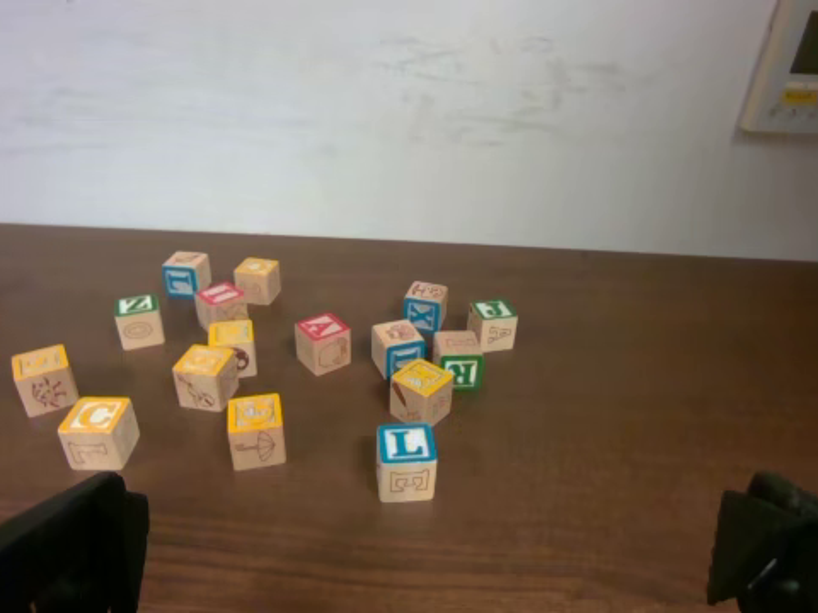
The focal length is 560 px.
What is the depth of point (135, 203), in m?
0.626
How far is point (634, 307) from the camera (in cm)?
52.3
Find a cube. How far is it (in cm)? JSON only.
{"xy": [404, 441], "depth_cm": 30.9}
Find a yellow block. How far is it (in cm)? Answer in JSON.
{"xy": [254, 414], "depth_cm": 32.4}
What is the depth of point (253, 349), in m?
0.398
